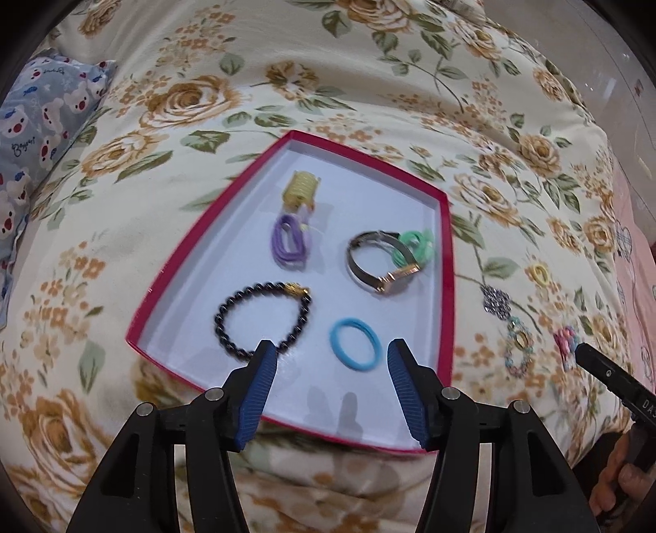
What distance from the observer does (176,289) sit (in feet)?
0.537

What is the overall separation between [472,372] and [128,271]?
0.331 meters

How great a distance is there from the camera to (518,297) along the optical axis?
0.258m

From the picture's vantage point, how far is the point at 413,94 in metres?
0.405

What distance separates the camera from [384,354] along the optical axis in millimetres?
188

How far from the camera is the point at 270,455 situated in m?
0.138

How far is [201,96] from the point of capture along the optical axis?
1.034 feet

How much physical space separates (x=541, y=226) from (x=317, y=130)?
0.460 metres

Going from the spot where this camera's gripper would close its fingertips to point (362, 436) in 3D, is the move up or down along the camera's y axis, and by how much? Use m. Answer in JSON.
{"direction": "down", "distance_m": 0.073}

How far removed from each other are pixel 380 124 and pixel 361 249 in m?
0.300

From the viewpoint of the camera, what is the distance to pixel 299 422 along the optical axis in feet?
0.488

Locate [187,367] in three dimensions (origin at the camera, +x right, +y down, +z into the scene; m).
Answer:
(-0.099, 0.059, 0.145)

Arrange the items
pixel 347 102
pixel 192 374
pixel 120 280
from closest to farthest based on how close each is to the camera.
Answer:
pixel 192 374
pixel 120 280
pixel 347 102

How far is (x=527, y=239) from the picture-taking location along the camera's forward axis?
32.6 centimetres

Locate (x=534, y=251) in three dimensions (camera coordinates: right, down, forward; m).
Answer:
(0.329, -0.049, 0.315)

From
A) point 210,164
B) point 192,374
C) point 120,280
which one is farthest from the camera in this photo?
point 210,164

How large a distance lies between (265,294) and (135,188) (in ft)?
0.780

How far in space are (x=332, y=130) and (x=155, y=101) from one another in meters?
0.339

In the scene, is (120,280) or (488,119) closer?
(120,280)

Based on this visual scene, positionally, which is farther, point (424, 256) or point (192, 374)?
point (424, 256)

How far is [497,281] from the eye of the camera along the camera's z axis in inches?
10.39

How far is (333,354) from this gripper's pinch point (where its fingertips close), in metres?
0.051

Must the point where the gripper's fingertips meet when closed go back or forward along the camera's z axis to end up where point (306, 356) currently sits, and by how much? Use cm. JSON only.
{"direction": "forward", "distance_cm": 4.2}

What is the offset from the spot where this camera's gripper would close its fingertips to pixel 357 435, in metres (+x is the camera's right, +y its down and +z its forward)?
(0.017, 0.072, 0.021)

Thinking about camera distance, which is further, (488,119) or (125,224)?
(488,119)

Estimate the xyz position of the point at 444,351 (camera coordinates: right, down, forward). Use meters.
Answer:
(0.089, 0.056, 0.183)

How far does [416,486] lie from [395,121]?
1.737 ft
